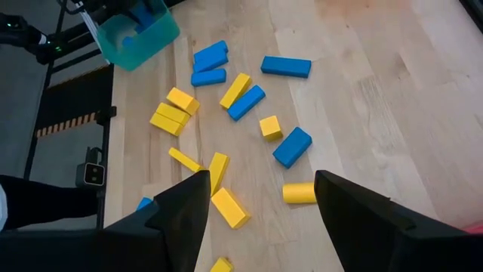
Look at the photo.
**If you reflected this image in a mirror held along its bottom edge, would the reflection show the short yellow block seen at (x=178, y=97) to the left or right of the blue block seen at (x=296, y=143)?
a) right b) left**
b

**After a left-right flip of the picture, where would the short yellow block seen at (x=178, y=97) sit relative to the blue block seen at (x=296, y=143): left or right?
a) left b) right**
b

